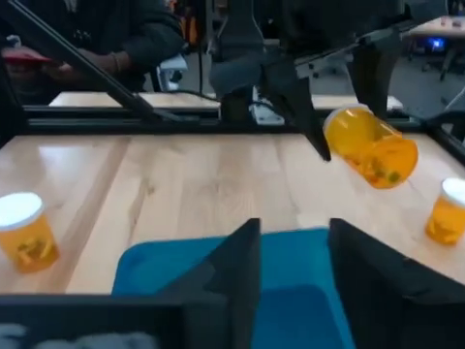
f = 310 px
If the photo were rotated 180 degrees, which side of the white cap at pixel (14, 209) would the bottle at pixel (364, 141) be on, left or right?
left
Going left to right through the image, is the bottle at pixel (364, 141) the first of the bottle at pixel (364, 141) and the white cap at pixel (14, 209) you would count?
no
